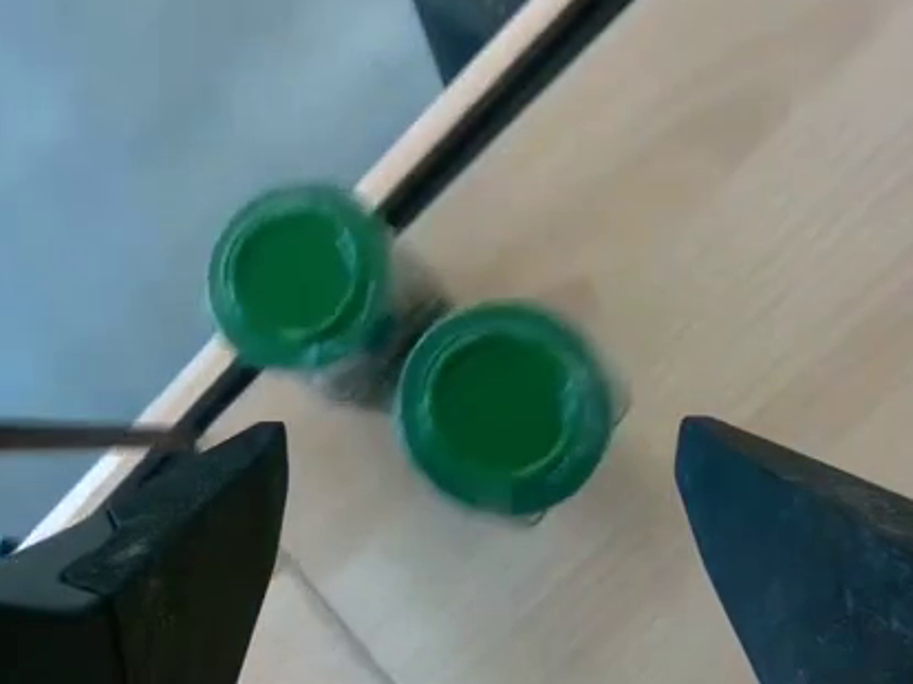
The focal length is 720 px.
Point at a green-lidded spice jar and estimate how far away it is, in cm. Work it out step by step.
Position in the image: (325, 301)
Endpoints: (274, 367), (368, 213)
Span in the image = sqrt((368 - 274)^2 + (367 - 213)^2) = 180 px
Physical span ≈ 4.0 cm
Distance = focal length * physical span / span in the image = 720 * 4.0 / 180 = 16.0 cm
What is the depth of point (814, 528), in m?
0.07
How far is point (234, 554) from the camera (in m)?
0.08
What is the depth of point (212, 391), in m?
0.28
